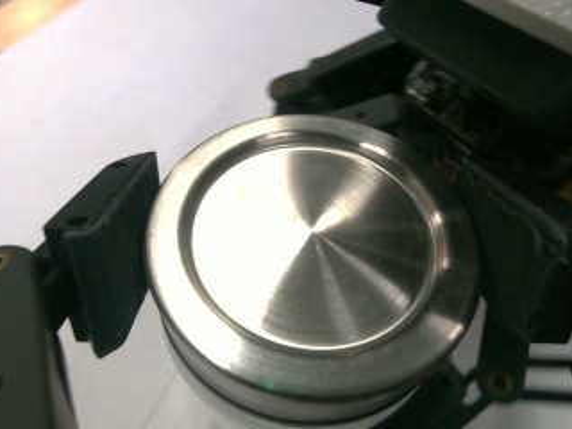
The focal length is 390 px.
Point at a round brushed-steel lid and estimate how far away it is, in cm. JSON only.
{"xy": [310, 243], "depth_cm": 8.1}
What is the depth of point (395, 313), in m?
0.07
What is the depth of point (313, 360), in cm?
6.9
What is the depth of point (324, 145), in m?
0.09
